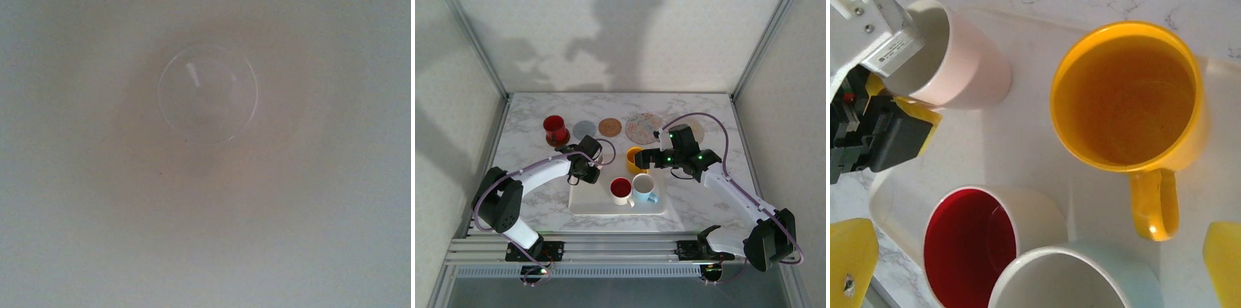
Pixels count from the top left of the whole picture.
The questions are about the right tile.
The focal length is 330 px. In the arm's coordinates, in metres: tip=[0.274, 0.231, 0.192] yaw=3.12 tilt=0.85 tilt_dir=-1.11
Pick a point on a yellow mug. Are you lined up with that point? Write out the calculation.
Yellow mug: at (1123, 94)
Where the gripper would land if lowered vertically: (1127, 225)
Gap right in the image ≈ -0.013 m
Gap up in the image ≈ 0.096 m
Image right, in the arm's axes = (cos(yaw), sin(yaw)) = (cos(3.12), sin(3.12)) = (-1.000, 0.022)
Image up, in the arm's axes = (-sin(yaw), cos(yaw)) = (-0.022, -1.000)
Move = gap right × image right + gap up × image up = -0.013 × (-1.000, 0.022) + 0.096 × (-0.022, -1.000) = (0.011, -0.096) m
New position = tip + move = (0.274, 0.231) + (0.011, -0.096) = (0.285, 0.135) m
Distance to move = √(0.011² + (-0.096)²) = 0.097 m
Lined up (within 0.02 m)? 0.097 ≥ 0.02, so no
